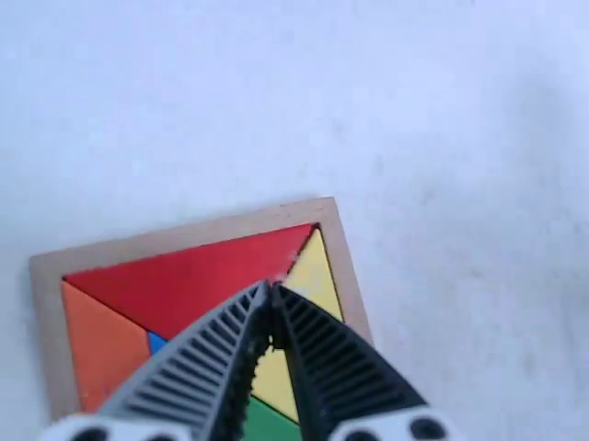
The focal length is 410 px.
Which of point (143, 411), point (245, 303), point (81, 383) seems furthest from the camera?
point (81, 383)

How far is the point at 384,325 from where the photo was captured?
0.17 meters

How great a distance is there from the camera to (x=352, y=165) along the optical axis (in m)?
0.19

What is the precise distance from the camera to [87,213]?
6.39 inches

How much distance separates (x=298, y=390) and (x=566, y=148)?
0.20 meters

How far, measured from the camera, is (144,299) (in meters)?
0.16

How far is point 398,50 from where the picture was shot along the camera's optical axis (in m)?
0.20

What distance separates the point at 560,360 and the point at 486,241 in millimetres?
63

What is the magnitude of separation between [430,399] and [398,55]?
6.19 inches

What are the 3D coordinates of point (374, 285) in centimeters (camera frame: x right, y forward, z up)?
(3.4, 17.8, -2.6)

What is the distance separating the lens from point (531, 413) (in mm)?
181

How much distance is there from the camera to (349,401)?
8.4 cm

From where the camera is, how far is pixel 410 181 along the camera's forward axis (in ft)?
0.63

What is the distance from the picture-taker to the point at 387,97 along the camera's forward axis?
19.7 cm

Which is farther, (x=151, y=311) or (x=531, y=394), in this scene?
(x=531, y=394)

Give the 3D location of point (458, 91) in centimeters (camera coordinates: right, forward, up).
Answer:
(8.0, 20.5, 6.5)

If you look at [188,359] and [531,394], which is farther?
[531,394]

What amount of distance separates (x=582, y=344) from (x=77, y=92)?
249mm

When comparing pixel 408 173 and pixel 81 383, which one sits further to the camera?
pixel 408 173

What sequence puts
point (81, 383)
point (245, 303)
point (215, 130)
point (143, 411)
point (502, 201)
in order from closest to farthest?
point (143, 411)
point (245, 303)
point (81, 383)
point (215, 130)
point (502, 201)

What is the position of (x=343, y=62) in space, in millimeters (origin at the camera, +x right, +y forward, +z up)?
(23, 196, 76)

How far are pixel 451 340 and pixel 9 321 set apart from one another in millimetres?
174

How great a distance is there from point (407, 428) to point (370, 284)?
0.11 m
